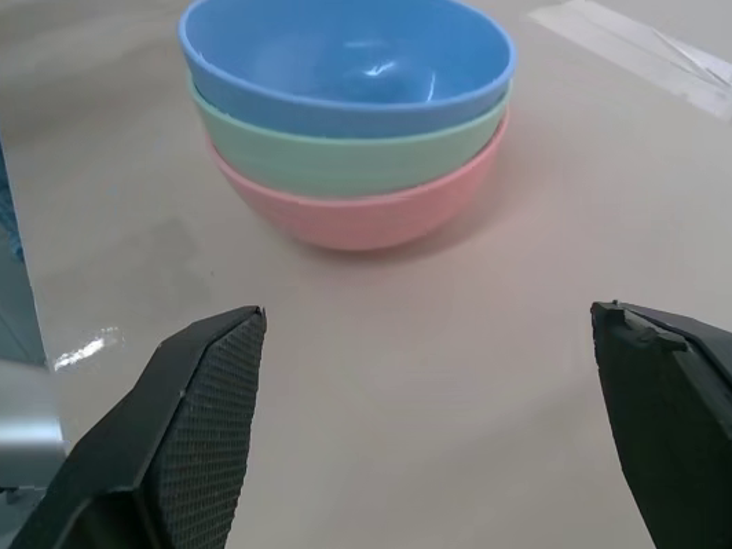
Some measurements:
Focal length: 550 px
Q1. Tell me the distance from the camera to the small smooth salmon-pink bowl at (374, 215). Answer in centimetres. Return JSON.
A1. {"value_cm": 20.8}

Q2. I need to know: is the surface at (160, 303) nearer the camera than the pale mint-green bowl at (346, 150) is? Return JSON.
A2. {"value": false}

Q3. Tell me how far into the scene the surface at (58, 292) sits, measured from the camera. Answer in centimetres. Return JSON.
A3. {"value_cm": 24.9}

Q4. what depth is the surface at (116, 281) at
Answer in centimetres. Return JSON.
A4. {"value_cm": 25.2}

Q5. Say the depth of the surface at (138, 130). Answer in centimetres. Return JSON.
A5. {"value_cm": 32.7}

